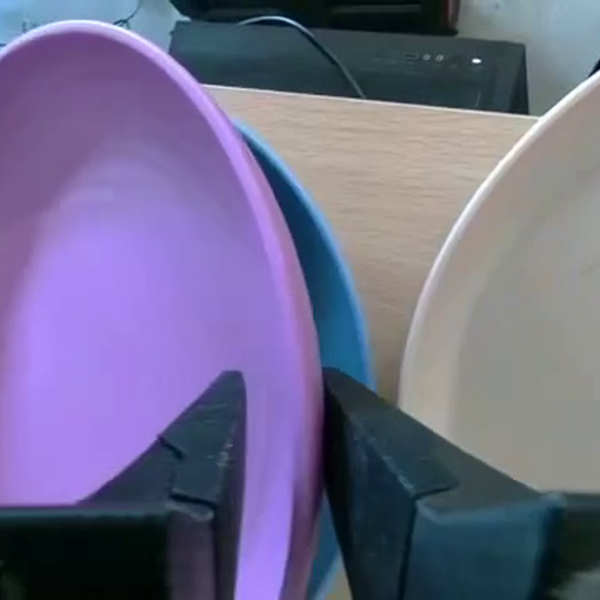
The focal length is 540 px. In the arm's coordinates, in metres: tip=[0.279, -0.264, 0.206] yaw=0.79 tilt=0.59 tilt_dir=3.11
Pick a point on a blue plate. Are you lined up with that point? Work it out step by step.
Blue plate: at (344, 334)
Where the gripper would land: (297, 387)
Offset right in the image ≈ 0.006 m
Offset up in the image ≈ 0.011 m
Image right, in the arm's axes = (cos(yaw), sin(yaw)) = (cos(0.79), sin(0.79)) = (0.704, 0.710)
Image up, in the arm's axes = (-sin(yaw), cos(yaw)) = (-0.710, 0.704)
Move = offset right · image right + offset up · image up = 0.006 · (0.704, 0.710) + 0.011 · (-0.710, 0.704) = (-0.004, 0.012) m
New position = tip + move = (0.279, -0.264) + (-0.004, 0.012) = (0.275, -0.252) m
Length of the move = √((-0.004)² + 0.012²) = 0.013 m
Lined up (within 0.02 m)? 0.013 < 0.02, so yes
